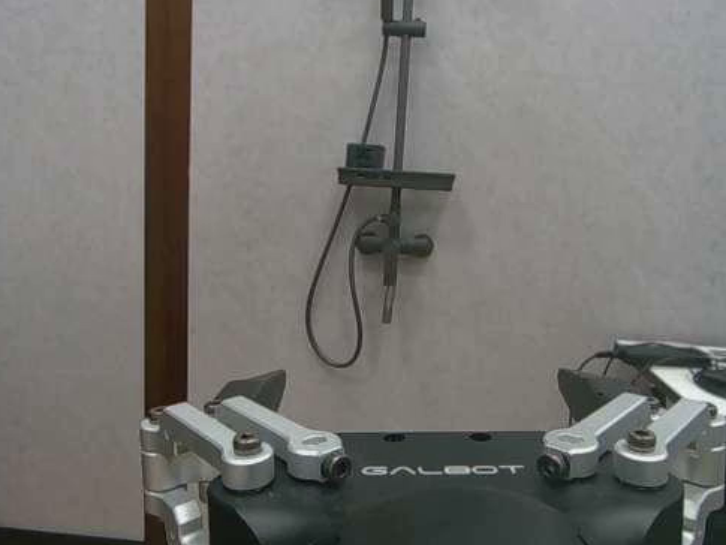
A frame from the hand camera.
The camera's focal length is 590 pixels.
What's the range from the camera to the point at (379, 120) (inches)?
About 58.0 in.
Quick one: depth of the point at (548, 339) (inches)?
About 58.8 in.
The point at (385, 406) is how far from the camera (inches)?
About 61.9 in.
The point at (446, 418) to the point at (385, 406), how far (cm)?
About 16.4 cm.
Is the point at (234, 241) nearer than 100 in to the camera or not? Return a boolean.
True
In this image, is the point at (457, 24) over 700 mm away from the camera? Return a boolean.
True
